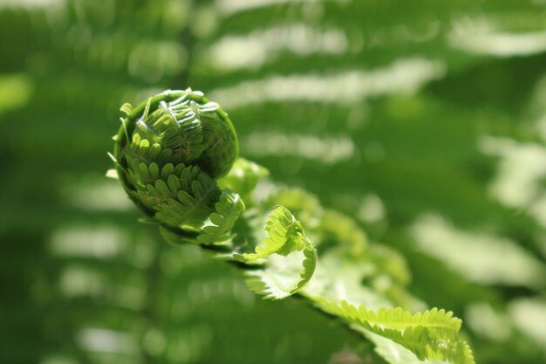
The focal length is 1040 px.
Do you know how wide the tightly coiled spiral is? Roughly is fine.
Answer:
3 centimetres
